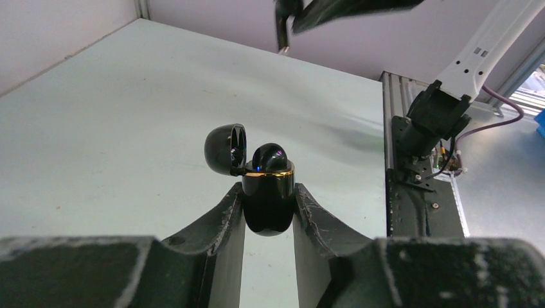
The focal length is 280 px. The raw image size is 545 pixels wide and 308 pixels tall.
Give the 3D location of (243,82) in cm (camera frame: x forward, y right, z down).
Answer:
(63.8, -7.1, -16.6)

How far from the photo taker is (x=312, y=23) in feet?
0.462

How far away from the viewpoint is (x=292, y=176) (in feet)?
0.386

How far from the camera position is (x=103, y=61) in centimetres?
61.6

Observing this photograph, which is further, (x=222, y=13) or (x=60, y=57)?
(x=222, y=13)

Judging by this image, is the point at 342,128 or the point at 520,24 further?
the point at 342,128

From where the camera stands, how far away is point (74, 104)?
19.95 inches

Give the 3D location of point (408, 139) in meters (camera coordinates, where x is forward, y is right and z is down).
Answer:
(0.522, 0.254, -0.028)

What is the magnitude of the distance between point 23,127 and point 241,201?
527 millimetres

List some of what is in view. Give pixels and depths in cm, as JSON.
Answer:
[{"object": "glossy black charging case", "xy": [268, 208], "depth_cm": 11.1}]

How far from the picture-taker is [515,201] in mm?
503

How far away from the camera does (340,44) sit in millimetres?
746

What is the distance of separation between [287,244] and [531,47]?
2.436 ft

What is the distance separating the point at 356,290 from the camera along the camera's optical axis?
45 mm

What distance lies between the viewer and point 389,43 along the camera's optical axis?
71.5 centimetres

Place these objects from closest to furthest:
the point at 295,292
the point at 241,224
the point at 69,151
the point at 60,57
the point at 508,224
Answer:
the point at 241,224 → the point at 295,292 → the point at 69,151 → the point at 508,224 → the point at 60,57

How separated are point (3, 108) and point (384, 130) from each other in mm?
717

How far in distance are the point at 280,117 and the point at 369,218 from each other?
10.39 inches
